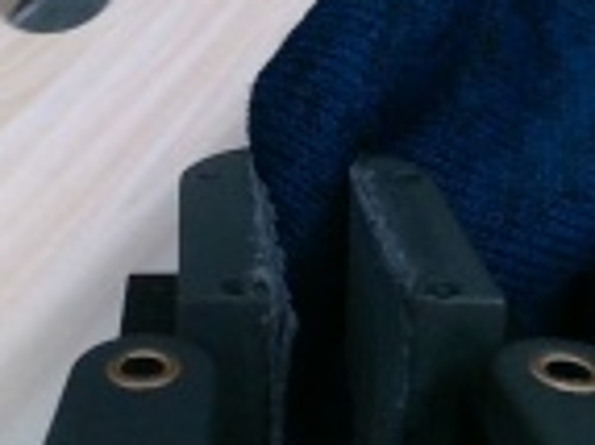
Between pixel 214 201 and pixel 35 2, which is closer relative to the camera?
pixel 214 201

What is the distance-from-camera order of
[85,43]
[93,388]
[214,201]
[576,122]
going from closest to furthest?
[93,388], [214,201], [576,122], [85,43]

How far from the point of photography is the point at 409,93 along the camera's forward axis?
0.109m

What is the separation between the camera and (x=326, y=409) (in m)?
0.106

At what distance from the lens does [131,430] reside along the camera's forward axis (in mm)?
64

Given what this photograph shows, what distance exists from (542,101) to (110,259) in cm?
19.8

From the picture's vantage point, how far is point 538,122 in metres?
0.118

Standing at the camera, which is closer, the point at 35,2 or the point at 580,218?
the point at 580,218

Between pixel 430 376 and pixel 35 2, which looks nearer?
pixel 430 376

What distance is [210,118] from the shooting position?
32.1cm

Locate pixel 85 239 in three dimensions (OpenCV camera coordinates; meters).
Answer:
(-0.071, 0.005, 0.296)

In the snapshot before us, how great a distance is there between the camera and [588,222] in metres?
0.111

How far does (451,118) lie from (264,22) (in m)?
0.242

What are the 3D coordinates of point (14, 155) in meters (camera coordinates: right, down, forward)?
(-0.101, -0.024, 0.314)

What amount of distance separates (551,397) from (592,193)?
0.049 m

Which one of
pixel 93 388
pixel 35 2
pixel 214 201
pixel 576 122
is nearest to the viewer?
pixel 93 388

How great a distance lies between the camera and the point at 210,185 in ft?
0.323

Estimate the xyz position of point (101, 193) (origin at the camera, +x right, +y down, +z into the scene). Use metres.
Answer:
(-0.068, -0.010, 0.306)

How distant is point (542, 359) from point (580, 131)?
2.08 inches

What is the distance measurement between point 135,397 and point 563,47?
0.295ft

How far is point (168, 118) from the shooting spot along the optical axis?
322mm

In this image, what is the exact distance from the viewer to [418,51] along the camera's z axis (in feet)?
0.358

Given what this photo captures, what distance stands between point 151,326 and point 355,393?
0.90 inches
